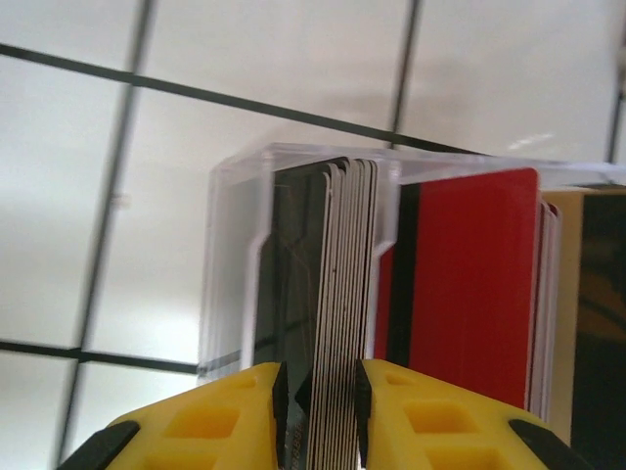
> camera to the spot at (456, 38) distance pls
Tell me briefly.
Estimated at 15.8 cm.
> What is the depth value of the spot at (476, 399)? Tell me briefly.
7.0 cm or so.
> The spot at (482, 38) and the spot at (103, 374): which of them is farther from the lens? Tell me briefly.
That would be the spot at (482, 38).
